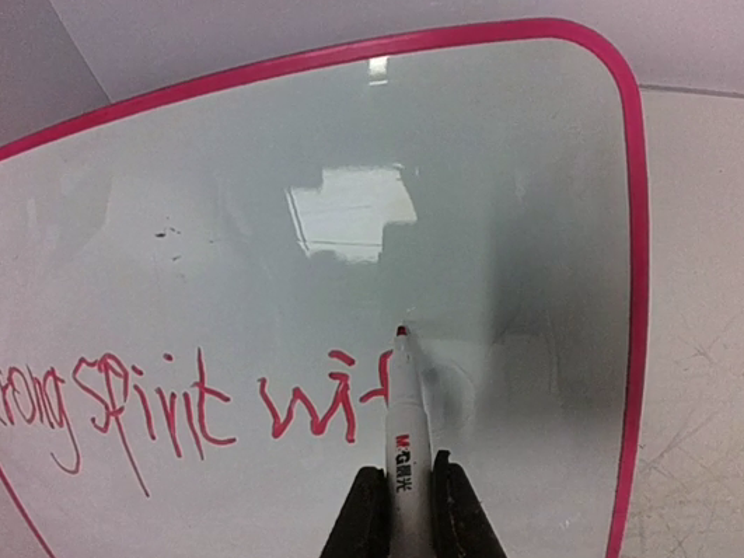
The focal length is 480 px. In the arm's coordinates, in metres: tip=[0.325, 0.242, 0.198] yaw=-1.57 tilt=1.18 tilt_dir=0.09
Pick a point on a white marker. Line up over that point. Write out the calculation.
White marker: at (409, 460)
Where the gripper would land: (484, 548)
Error right in the picture ≈ -0.001 m
Error up in the picture ≈ 0.004 m
Picture right, in the arm's axes = (cos(yaw), sin(yaw)) = (cos(-1.57), sin(-1.57)) = (0.001, -1.000)
Picture up, in the arm's axes = (-sin(yaw), cos(yaw)) = (1.000, 0.001)
Move = error right * picture right + error up * picture up = -0.001 * (0.001, -1.000) + 0.004 * (1.000, 0.001) = (0.004, 0.001) m
New position = tip + move = (0.325, 0.242) + (0.004, 0.001) = (0.329, 0.243) m
Distance to move = sqrt(0.004^2 + 0.001^2) = 0.004 m
Already lined up (within 0.02 m)? 0.004 < 0.02, so yes
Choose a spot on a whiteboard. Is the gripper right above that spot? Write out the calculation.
Whiteboard: at (201, 255)
Where the gripper would land: (484, 548)
Error right in the picture ≈ -0.073 m
Error up in the picture ≈ 0.074 m
Picture right, in the arm's axes = (cos(yaw), sin(yaw)) = (cos(-1.57), sin(-1.57)) = (0.001, -1.000)
Picture up, in the arm's axes = (-sin(yaw), cos(yaw)) = (1.000, 0.001)
Move = error right * picture right + error up * picture up = -0.073 * (0.001, -1.000) + 0.074 * (1.000, 0.001) = (0.074, 0.073) m
New position = tip + move = (0.325, 0.242) + (0.074, 0.073) = (0.399, 0.315) m
Distance to move = sqrt(0.074^2 + 0.073^2) = 0.104 m
Lined up (within 0.02 m)? 0.104 >= 0.02, so no
